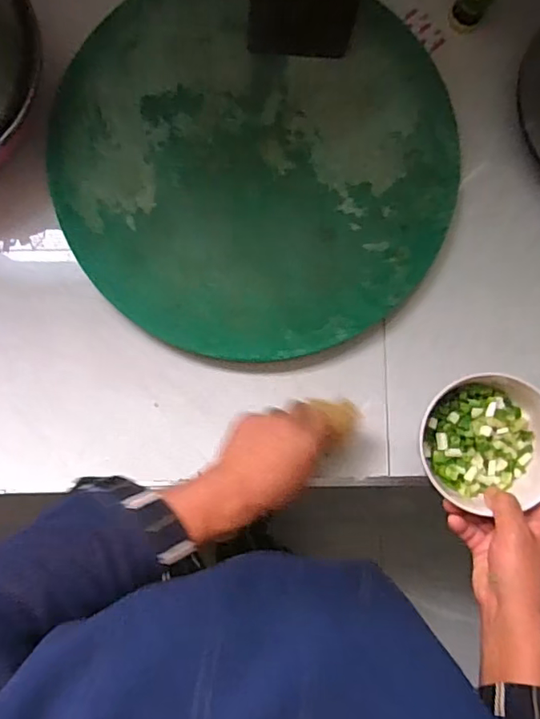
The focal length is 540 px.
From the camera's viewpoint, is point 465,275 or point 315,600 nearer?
point 315,600

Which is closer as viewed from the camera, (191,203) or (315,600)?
(315,600)

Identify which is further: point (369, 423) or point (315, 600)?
point (369, 423)

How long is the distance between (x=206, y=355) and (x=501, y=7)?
53.2 cm

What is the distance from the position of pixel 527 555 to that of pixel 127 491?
32.6 centimetres

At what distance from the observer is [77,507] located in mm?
389

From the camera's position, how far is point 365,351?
2.067 feet

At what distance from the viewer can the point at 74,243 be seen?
58.3 centimetres

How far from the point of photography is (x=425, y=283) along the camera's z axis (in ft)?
2.075

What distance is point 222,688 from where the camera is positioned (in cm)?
24.2

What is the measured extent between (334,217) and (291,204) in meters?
0.049

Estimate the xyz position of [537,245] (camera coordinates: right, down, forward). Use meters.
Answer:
(0.309, -0.132, 0.643)

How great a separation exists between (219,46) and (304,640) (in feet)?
1.972

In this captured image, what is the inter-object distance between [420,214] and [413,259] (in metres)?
0.050

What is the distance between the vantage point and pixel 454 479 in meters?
0.508

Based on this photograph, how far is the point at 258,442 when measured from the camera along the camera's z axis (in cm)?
45.7

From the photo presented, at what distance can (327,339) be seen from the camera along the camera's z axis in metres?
0.590

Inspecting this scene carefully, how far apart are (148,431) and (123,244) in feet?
0.690

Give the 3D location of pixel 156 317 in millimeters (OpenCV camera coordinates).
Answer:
(-127, -47, 598)

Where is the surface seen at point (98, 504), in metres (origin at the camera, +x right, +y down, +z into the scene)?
(-0.129, 0.109, 0.394)

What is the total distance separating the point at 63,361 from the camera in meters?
0.599
